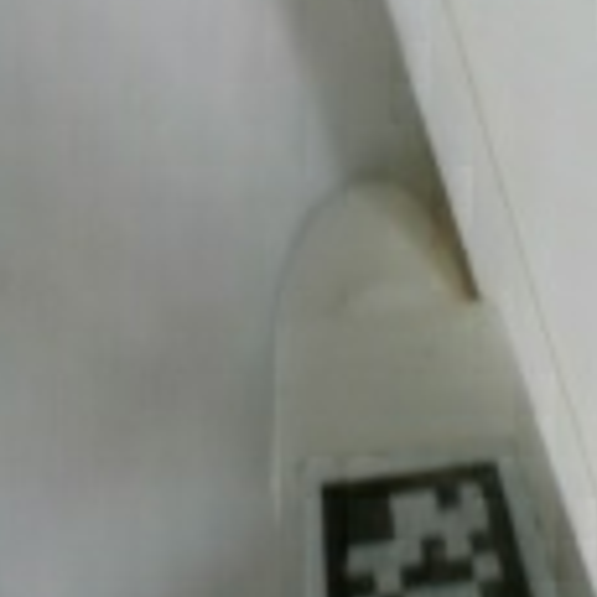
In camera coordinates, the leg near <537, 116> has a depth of 4 inches.
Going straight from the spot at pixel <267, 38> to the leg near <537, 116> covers 2 inches.
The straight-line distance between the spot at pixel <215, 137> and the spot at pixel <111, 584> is 2 inches.
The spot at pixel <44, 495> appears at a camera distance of 6 inches.
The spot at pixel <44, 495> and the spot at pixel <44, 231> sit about 1 inch from each other.
